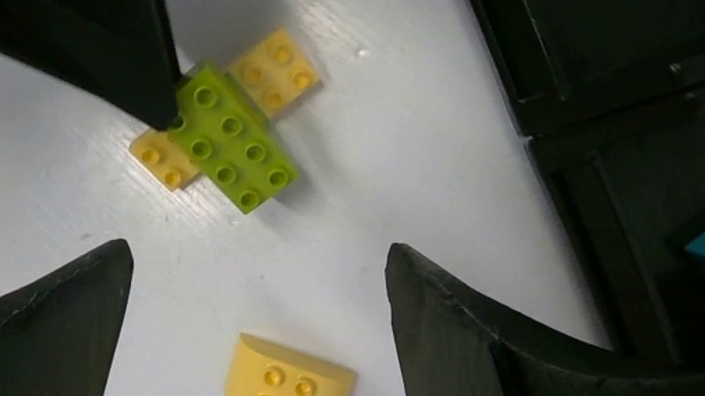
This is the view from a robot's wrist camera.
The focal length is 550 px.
- forward distance from the fingertips along the tool axis to the black divided tray at column 629, row 177: 84 millimetres.
- the black divided tray at column 629, row 177 L-R distance from jaws: 169 millimetres to the right.
